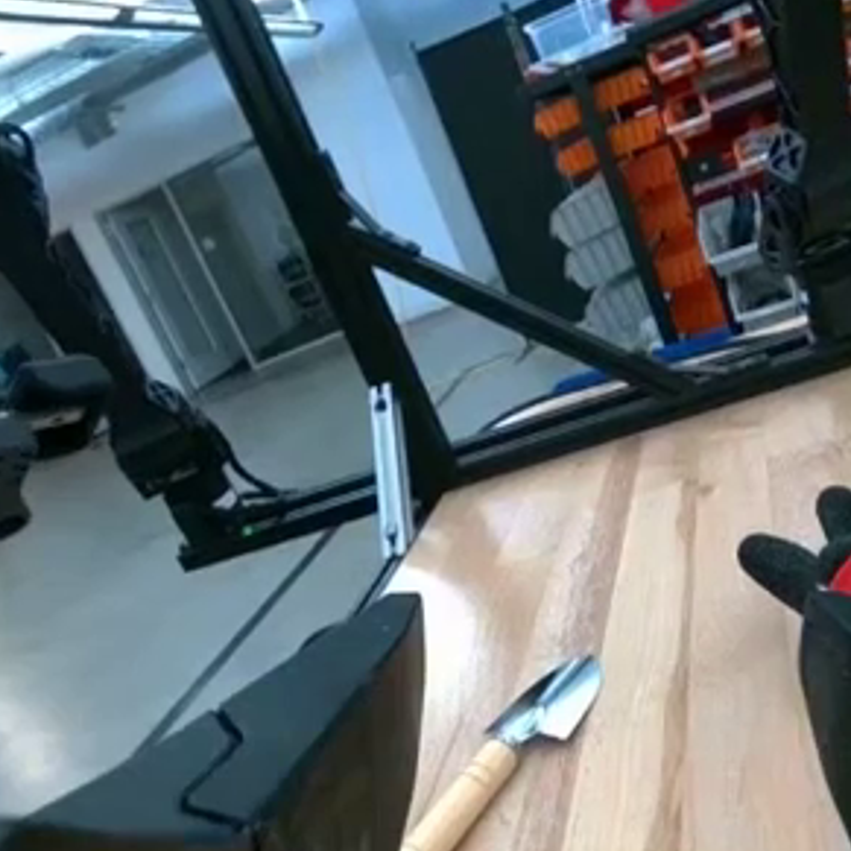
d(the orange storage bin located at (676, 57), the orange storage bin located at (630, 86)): 26.9 cm
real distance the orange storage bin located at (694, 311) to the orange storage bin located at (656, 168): 42.5 cm
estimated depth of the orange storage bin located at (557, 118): 276.3 cm
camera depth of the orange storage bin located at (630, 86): 254.6 cm
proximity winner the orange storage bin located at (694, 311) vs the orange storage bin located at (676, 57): the orange storage bin located at (676, 57)
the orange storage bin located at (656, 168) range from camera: 261.7 cm
